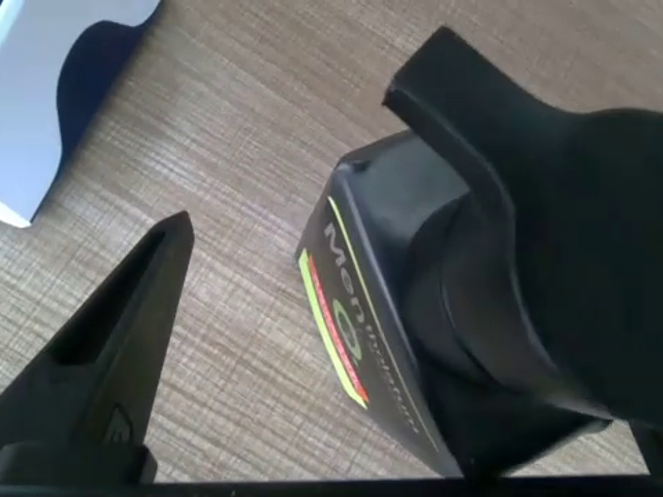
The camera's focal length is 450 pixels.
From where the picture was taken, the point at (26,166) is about 15.5 centimetres away.
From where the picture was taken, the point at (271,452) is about 16.3 centimetres away.
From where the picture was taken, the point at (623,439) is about 18.6 centimetres away.
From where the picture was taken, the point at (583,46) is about 22.4 centimetres away.
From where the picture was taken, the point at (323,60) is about 19.7 centimetres away.
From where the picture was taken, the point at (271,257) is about 17.6 centimetres away.
